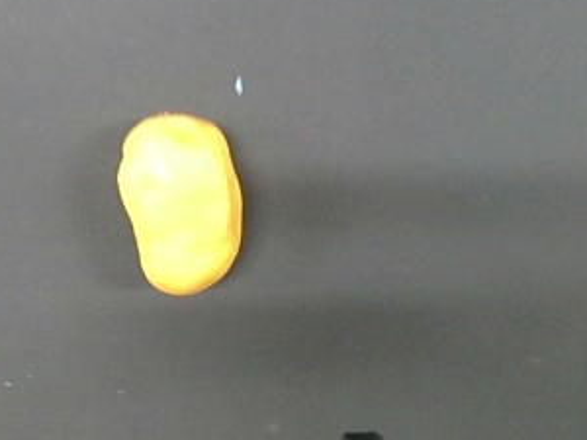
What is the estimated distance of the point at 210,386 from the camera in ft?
1.472

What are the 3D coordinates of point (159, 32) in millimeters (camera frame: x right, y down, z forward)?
(-71, -100, 393)

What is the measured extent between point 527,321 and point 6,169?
308 mm

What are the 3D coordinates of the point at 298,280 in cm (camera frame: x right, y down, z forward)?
(0.1, 3.4, 43.9)

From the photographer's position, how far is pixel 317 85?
0.412 metres

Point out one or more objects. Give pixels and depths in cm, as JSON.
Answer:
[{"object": "potato", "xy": [180, 206], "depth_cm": 37.2}]

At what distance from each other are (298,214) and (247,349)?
0.085 metres

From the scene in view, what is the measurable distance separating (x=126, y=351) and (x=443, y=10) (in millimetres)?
257

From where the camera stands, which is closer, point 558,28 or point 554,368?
point 558,28

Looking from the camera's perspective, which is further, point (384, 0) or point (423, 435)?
point (423, 435)

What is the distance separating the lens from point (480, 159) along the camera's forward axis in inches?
17.08

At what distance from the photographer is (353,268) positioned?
0.441 m

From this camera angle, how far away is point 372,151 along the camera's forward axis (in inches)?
16.74

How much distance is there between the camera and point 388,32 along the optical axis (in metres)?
0.409

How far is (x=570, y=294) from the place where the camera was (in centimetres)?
46.1

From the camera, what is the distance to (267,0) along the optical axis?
397 mm

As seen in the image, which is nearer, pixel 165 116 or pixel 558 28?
pixel 165 116

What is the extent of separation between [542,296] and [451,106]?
12.4cm
